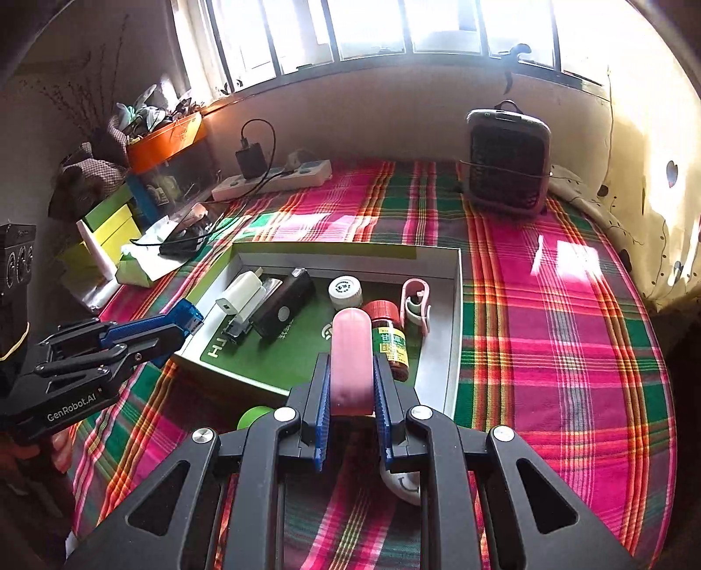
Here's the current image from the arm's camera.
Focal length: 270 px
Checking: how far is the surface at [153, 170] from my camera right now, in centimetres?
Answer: 47
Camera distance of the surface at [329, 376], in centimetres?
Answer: 10
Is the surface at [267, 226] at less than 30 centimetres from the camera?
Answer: Nope.
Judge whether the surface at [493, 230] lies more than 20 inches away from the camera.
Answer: Nope.
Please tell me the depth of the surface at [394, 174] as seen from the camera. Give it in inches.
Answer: 17
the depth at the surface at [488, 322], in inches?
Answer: 8
